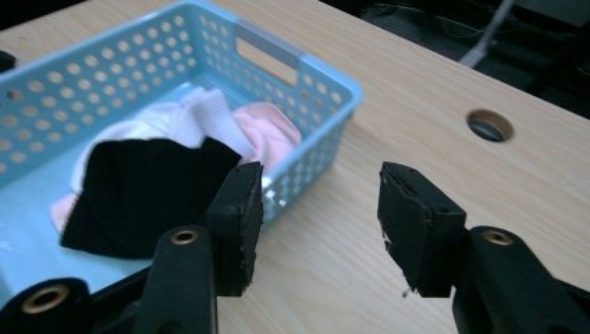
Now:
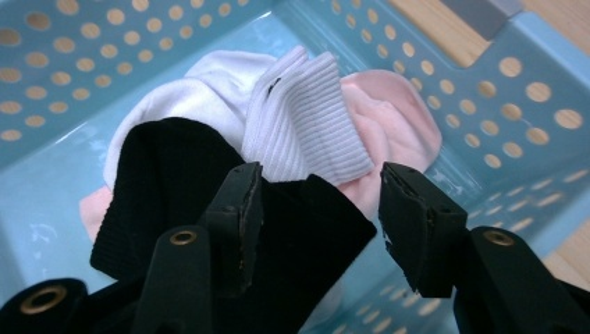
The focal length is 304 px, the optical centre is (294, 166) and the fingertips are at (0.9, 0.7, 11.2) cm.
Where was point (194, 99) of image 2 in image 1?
[137, 131]
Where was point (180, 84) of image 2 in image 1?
[127, 123]
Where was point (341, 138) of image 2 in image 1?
[232, 135]
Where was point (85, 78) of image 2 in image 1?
[59, 125]
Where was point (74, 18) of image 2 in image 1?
[57, 85]
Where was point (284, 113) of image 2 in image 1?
[192, 122]
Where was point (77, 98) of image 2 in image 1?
[51, 140]
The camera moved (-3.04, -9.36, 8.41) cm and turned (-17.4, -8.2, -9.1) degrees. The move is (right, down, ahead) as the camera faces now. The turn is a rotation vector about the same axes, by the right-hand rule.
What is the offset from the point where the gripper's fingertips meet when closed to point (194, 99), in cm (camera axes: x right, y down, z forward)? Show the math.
Same point in image 1: (137, 131)
Lens distortion: small
Without the rotation = (137, 131) rotated by (17.4, 8.2, 9.1) degrees = (192, 14)
Shift in y = 14 - 99 = -85 px
Pixels from centre = 14 - 166 = -152 px
Depth = (focal length * move down - pixels from centre * move ahead) / shift = (304 * (-9.36) - (-152) * 8.41) / (-85) = (-2845.44 - (-1278.32)) / (-85) = -1567.12 / (-85) = 18.4 cm
Right of the camera = (x - centre x) * depth / focal length = (194 - 294) * 18.4 / 304 = -6.1 cm
Down from the camera = (y - centre y) * depth / focal length = (99 - 166) * 18.4 / 304 = -4.1 cm
Offset = (right, down, depth) - fingertips = (-6.1, -4.1, 18.4) - (0.9, 0.7, 11.2) = (-7.0, -4.8, 7.2) cm
Between the fingers? no
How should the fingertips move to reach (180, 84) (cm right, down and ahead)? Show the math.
Same point in image 1: (127, 123)
Lens distortion: small
Without the rotation = (127, 123) rotated by (17.4, 8.2, 9.1) degrees = (182, 3)
Shift in y = 3 - 84 = -81 px
Pixels from centre = 3 - 166 = -163 px
Depth = (focal length * move down - pixels from centre * move ahead) / shift = (304 * (-9.36) - (-163) * 8.41) / (-81) = (-2845.44 - (-1370.83)) / (-81) = -1474.61 / (-81) = 18.2 cm
Right of the camera = (x - centre x) * depth / focal length = (180 - 294) * 18.2 / 304 = -6.8 cm
Down from the camera = (y - centre y) * depth / focal length = (84 - 166) * 18.2 / 304 = -4.9 cm
Offset = (right, down, depth) - fingertips = (-6.8, -4.9, 18.2) - (0.9, 0.7, 11.2) = (-7.7, -5.6, 7.0) cm
Between the fingers? no
